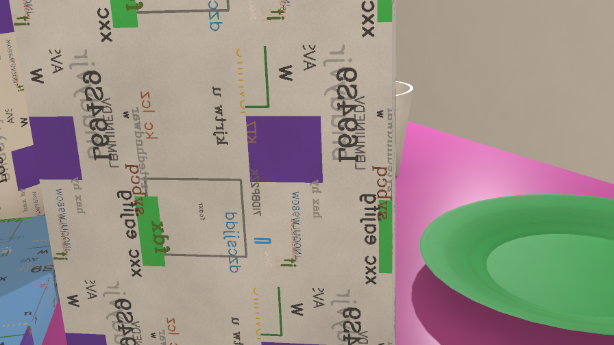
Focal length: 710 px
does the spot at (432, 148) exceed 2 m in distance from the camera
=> no
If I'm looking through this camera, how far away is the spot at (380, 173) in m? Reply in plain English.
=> In this image, the depth of the spot at (380, 173) is roughly 0.309 m.
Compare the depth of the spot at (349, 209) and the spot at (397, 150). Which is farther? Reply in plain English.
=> Of the two, the spot at (349, 209) and the spot at (397, 150), the farther is the spot at (397, 150).
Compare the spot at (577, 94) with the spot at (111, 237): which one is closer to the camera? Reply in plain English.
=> The nearer to the camera, of the spot at (577, 94) and the spot at (111, 237), is the spot at (111, 237).
